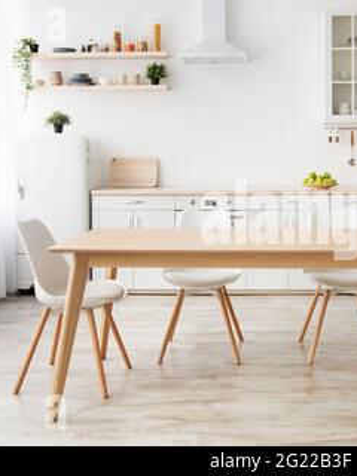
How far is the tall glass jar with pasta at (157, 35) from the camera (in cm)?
618.9
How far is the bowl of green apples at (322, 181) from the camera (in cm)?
581.6
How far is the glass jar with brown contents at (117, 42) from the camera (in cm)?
617.6
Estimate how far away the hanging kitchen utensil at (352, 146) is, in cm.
639.5
